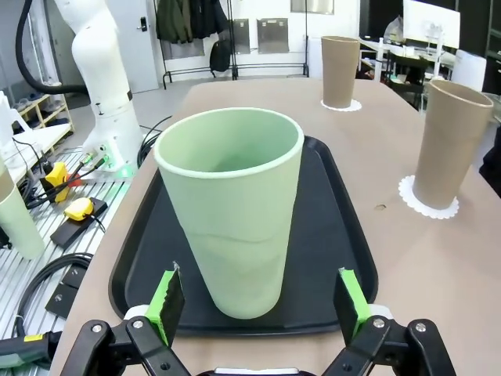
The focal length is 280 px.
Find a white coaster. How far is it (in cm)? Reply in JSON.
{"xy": [405, 184], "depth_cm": 37.2}
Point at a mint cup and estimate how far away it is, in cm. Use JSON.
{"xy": [228, 162], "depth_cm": 21.2}
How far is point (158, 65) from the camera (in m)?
3.667
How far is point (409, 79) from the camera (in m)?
2.492
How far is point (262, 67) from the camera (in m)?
3.824
